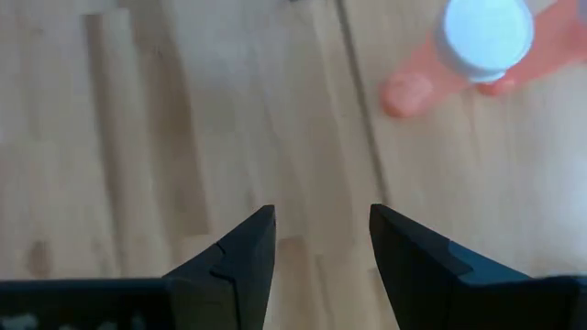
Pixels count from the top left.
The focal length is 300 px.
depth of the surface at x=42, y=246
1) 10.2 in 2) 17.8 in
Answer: 1
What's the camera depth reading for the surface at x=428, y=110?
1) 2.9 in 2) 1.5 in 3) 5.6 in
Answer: 3
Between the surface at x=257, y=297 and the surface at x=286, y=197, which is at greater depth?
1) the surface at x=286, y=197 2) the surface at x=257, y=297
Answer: 1
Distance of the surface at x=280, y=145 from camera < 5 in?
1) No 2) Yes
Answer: 1
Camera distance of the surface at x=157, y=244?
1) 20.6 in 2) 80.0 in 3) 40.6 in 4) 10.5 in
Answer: 4
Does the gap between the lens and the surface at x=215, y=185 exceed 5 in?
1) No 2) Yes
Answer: 2
